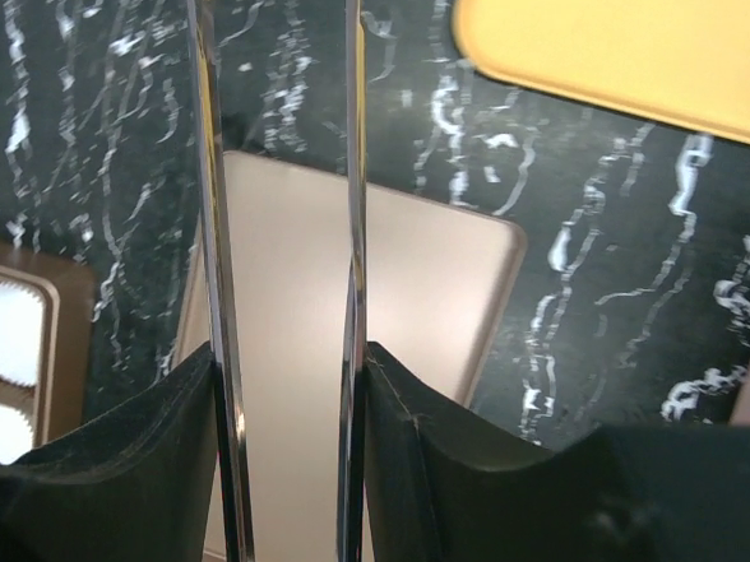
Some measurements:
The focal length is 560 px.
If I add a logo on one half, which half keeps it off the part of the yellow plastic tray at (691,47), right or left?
Left.
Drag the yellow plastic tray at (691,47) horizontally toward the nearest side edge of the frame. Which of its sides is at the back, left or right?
Left.
